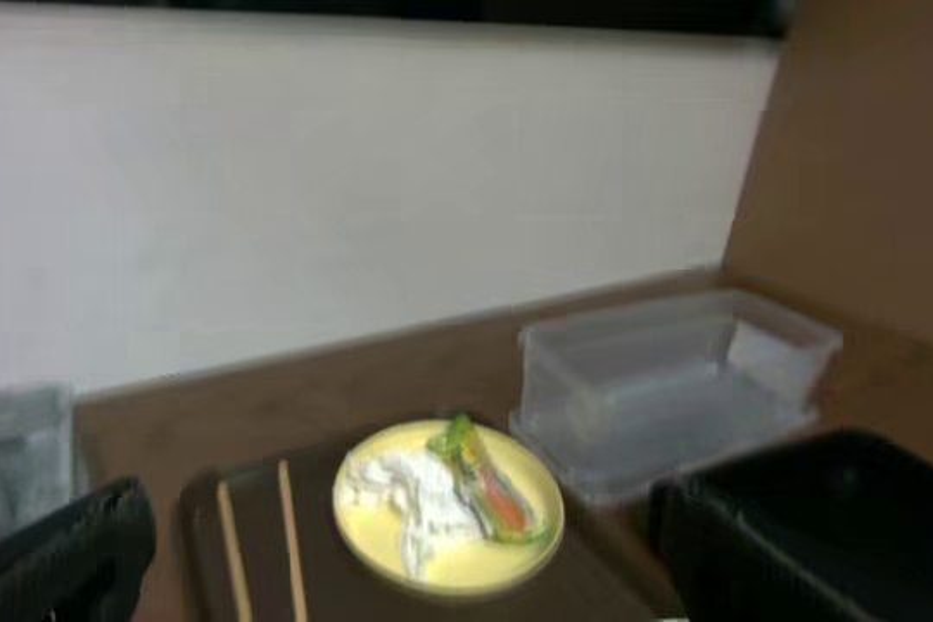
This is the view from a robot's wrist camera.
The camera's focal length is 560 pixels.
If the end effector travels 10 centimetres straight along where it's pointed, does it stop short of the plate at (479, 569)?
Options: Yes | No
Yes

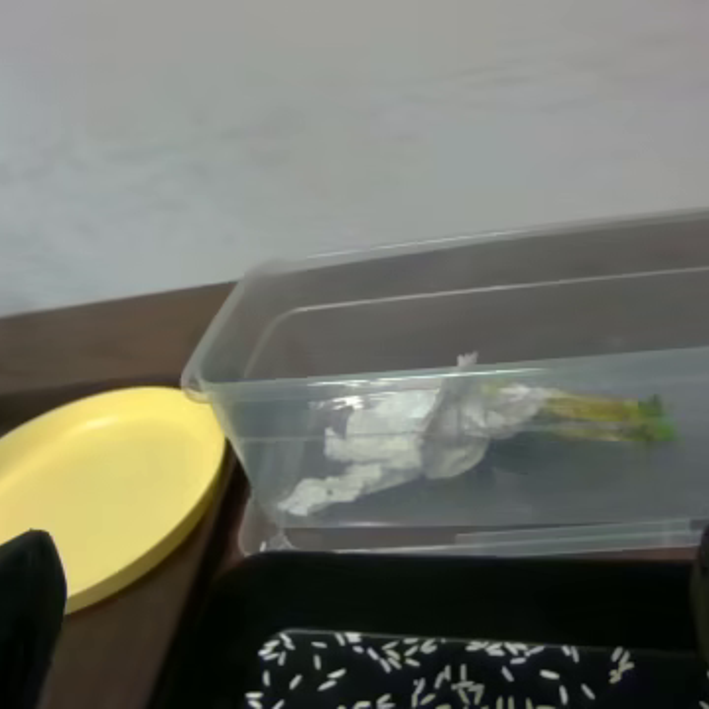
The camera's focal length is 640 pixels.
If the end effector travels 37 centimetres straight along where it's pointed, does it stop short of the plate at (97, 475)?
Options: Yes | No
No

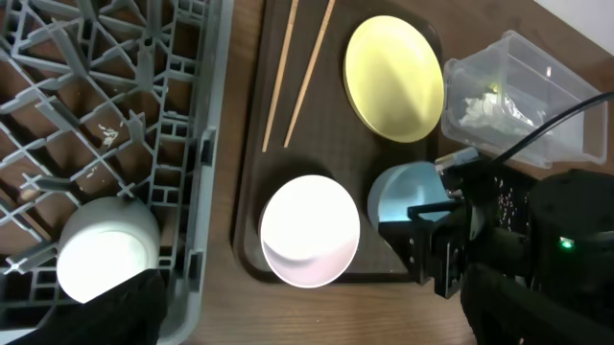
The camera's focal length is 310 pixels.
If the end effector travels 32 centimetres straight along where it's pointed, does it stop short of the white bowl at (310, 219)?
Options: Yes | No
No

